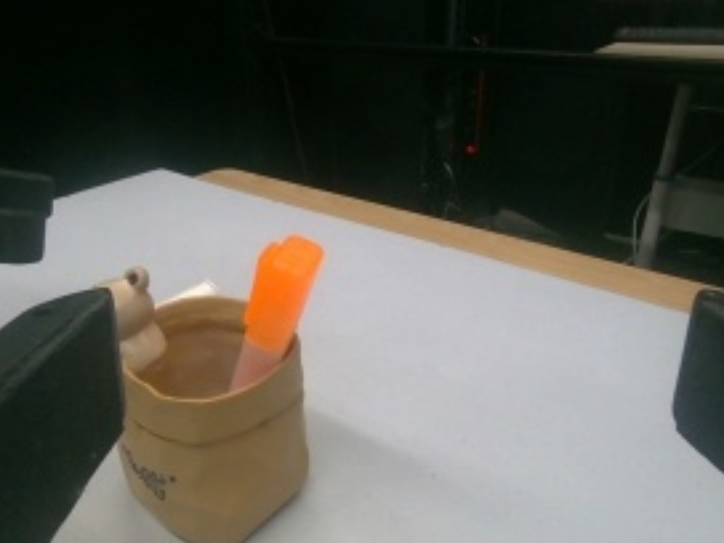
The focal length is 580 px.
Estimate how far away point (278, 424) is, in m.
0.22
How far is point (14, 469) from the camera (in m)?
0.06
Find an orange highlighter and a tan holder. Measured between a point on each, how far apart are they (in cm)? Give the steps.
Orange highlighter: at (291, 256), depth ≈ 20.0 cm
Tan holder: at (214, 451), depth ≈ 20.6 cm
Gap in the image plane ≈ 7.4 cm
Depth gap = 20.6 - 20.0 = 0.6 cm
Straight-line distance = sqrt(gap in the image plane^2 + depth gap^2) = sqrt(7.4^2 + 0.6^2) = 7.4 cm
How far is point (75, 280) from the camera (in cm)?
45.1
